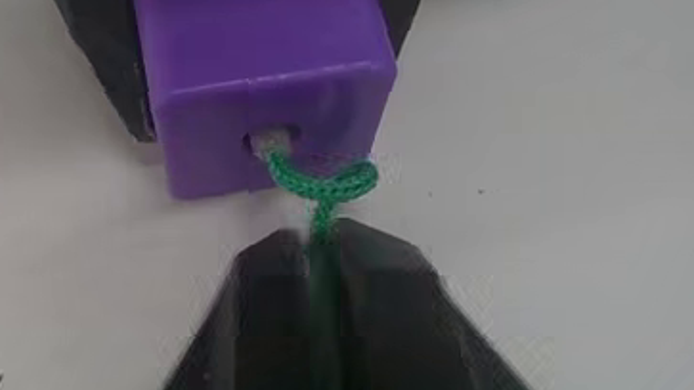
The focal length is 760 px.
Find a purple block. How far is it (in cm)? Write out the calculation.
Position in the image: (262, 35)
Edge pixels: (144, 56), (383, 19)
Size in the image = sqrt((383 - 144)**2 + (56 - 19)**2) = 242 px
Actual size ~ 2.8 cm
Depth = focal length * actual size / size in the image = 760 * 2.8 / 242 = 8.8 cm
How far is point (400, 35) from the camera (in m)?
0.102
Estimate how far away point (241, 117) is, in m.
0.089
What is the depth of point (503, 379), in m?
0.068
